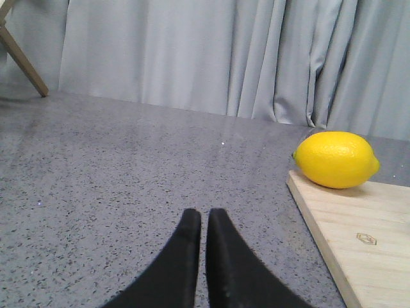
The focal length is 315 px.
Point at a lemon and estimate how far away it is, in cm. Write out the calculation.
Location: (336, 159)
Edges: (321, 131), (350, 187)
Apparent size = √((350 − 321)² + (187 − 131)²) = 63 px
Physical size ≈ 7.0 cm
Distance from the camera = focal length × physical size ÷ apparent size = 315 × 7.0 ÷ 63 = 35.0 cm
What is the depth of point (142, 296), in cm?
6.4
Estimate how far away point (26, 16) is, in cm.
63.0
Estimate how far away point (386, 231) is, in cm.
29.9
